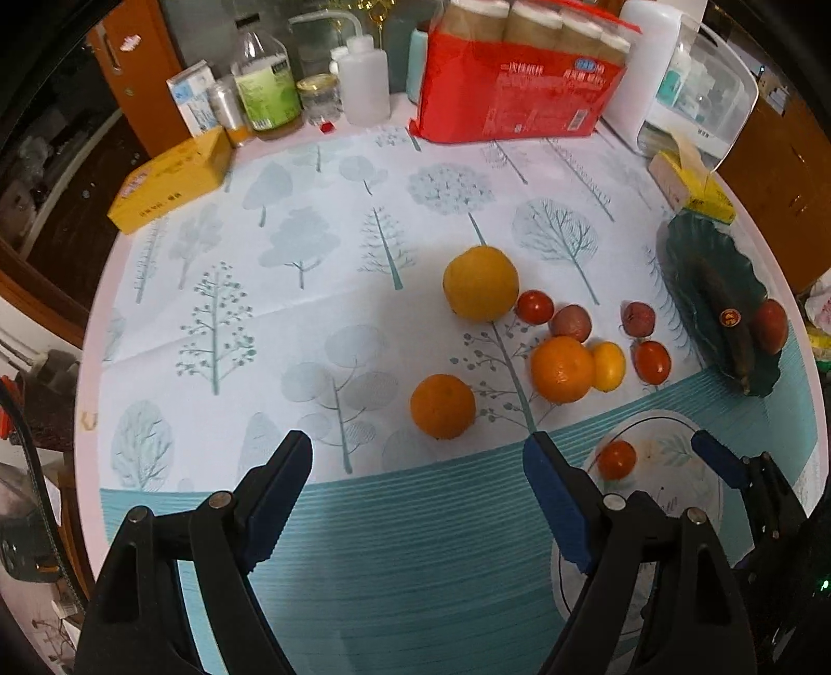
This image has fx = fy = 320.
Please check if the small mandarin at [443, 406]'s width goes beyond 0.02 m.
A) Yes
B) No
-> A
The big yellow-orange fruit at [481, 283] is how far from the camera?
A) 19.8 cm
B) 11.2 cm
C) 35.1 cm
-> A
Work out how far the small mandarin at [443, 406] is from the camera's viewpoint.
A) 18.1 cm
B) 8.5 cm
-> A
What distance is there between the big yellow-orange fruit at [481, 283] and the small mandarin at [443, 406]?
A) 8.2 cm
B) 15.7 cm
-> A
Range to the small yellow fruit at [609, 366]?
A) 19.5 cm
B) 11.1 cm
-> A
